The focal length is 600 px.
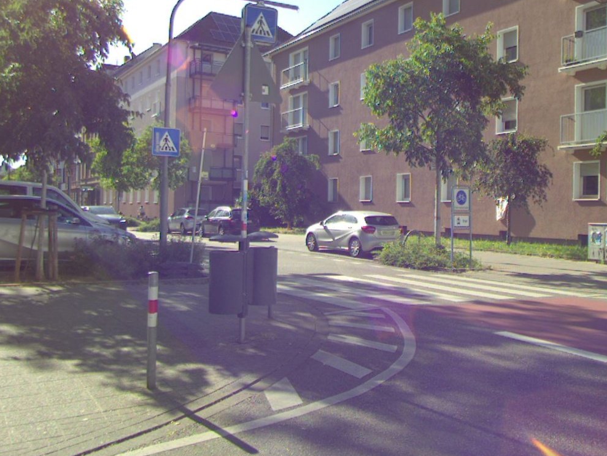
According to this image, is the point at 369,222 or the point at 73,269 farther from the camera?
the point at 369,222

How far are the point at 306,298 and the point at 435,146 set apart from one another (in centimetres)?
1109

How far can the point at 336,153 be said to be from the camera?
3591 cm

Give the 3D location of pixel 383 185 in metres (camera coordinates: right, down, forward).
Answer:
(4.31, -2.18, 32.04)

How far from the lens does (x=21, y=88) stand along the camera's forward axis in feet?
33.5

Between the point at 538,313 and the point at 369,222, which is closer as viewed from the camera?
the point at 538,313

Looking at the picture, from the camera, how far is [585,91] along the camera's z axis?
2263 centimetres

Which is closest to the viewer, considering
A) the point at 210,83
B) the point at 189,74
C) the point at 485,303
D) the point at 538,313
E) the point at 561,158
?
the point at 210,83

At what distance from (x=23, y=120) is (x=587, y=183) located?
1963cm

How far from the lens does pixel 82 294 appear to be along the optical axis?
9086 mm

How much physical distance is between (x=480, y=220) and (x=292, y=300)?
61.1ft

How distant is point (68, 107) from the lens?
10421 millimetres

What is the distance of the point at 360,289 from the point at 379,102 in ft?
29.9

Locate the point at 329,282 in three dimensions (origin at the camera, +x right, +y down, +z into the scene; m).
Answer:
(0.50, 0.99, 11.60)

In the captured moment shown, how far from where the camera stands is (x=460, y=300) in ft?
30.6

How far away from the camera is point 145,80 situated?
5771cm

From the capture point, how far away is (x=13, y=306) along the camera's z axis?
7.84 m

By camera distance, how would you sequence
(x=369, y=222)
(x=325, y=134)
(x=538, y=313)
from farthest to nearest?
(x=325, y=134)
(x=369, y=222)
(x=538, y=313)

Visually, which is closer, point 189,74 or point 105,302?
point 105,302

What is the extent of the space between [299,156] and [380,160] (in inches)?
214

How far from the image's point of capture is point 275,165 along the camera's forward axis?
114 feet

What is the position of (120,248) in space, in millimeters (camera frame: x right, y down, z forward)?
(-3623, 381, 12137)

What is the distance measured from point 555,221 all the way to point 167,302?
60.6 ft
